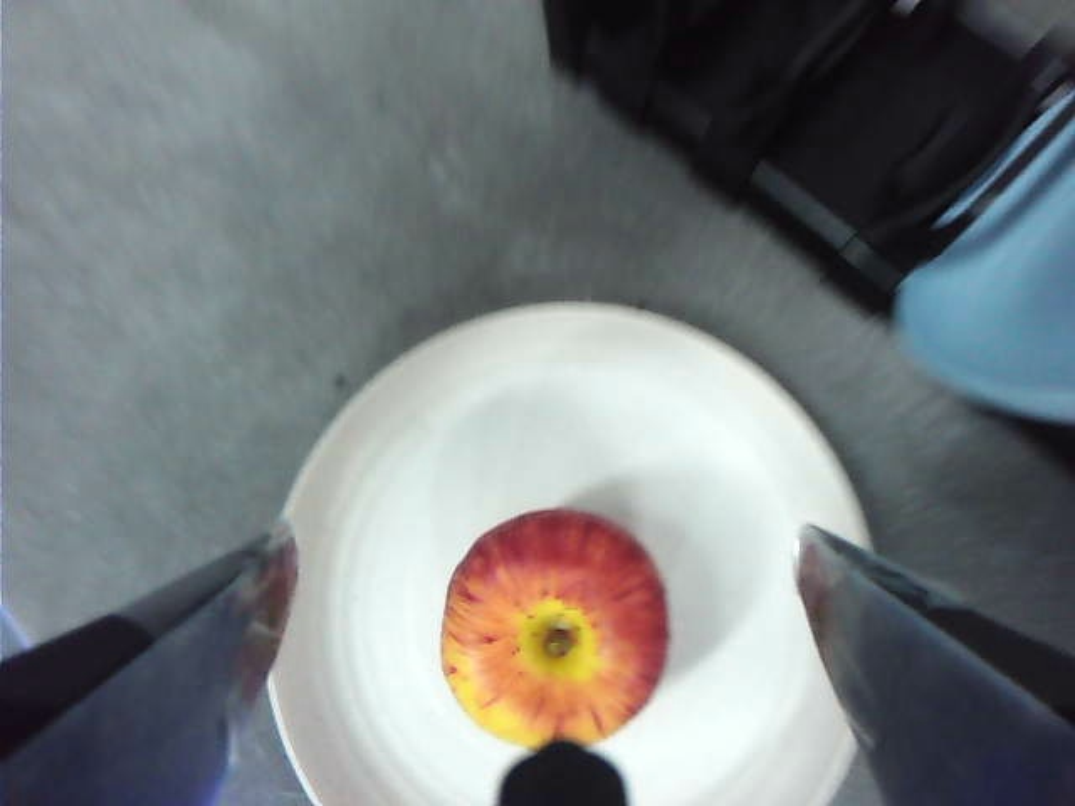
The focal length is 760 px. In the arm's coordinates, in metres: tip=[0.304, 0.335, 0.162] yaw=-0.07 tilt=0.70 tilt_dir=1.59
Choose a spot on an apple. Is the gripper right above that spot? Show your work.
Apple: at (555, 627)
Spot straight below the gripper: (567, 584)
Gap right in the picture ~ -0.003 m
Gap up in the picture ~ -0.010 m
Picture right, in the arm's axes = (cos(yaw), sin(yaw)) = (cos(-0.07), sin(-0.07)) = (0.998, -0.070)
Picture up, in the arm's axes = (-sin(yaw), cos(yaw)) = (0.070, 0.998)
Move = gap right * picture right + gap up * picture up = -0.003 * (0.998, -0.070) + (-0.010) * (0.070, 0.998) = (-0.004, -0.010) m
New position = tip + move = (0.304, 0.335) + (-0.004, -0.010) = (0.300, 0.325) m
Distance to move = sqrt((-0.004)**2 + (-0.010)**2) = 0.011 m
Lined up (within 0.02 m)? 0.011 < 0.02, so yes
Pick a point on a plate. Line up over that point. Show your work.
Plate: at (571, 437)
Spot straight below the gripper: (567, 584)
Gap right in the picture ~ -0.001 m
Gap up in the picture ~ 0.058 m
Picture right, in the arm's axes = (cos(yaw), sin(yaw)) = (cos(-0.07), sin(-0.07)) = (0.998, -0.070)
Picture up, in the arm's axes = (-sin(yaw), cos(yaw)) = (0.070, 0.998)
Move = gap right * picture right + gap up * picture up = -0.001 * (0.998, -0.070) + 0.058 * (0.070, 0.998) = (0.003, 0.058) m
New position = tip + move = (0.304, 0.335) + (0.003, 0.058) = (0.307, 0.393) m
Distance to move = sqrt(0.003**2 + 0.058**2) = 0.058 m
Lined up already (within 0.02 m)? 0.058 >= 0.02, so no
